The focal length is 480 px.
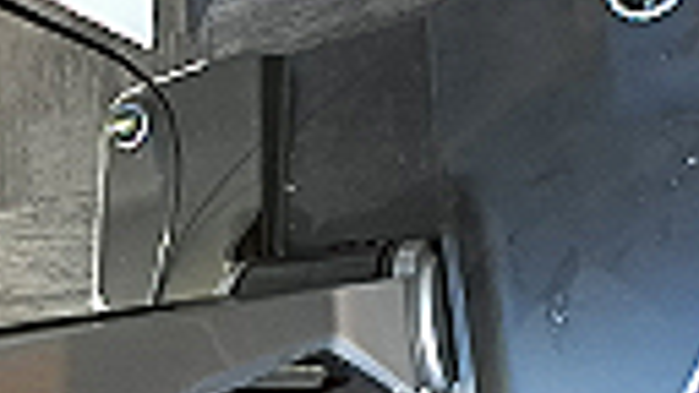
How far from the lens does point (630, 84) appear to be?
0.376 meters

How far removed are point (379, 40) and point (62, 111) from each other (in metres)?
0.787

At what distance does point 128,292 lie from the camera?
0.536 m

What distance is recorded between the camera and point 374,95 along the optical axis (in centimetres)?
50.8

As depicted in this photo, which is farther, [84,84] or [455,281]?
[84,84]

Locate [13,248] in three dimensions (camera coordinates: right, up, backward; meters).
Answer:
(-0.719, -0.112, -1.044)

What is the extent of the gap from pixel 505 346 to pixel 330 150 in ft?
0.858

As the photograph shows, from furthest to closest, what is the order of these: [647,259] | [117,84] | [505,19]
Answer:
1. [117,84]
2. [505,19]
3. [647,259]

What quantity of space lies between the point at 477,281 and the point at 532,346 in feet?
0.214

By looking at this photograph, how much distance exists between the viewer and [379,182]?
0.472 m

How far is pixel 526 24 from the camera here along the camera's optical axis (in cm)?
42.3

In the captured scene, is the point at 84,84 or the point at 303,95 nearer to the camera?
the point at 303,95

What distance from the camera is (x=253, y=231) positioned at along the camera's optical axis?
1.586 feet

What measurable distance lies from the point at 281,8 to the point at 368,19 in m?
0.164

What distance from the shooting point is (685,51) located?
36.5 centimetres

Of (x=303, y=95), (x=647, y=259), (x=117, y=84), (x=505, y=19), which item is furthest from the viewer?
(x=117, y=84)

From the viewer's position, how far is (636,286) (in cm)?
34.0

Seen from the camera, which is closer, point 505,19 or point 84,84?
point 505,19

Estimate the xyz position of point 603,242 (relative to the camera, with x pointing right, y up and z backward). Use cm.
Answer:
(19.6, -3.6, -35.7)

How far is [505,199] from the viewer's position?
0.395 m

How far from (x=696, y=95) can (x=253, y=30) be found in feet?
2.268

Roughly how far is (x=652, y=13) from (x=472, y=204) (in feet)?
0.678

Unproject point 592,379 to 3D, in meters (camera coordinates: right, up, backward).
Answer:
(0.179, -0.135, -0.337)
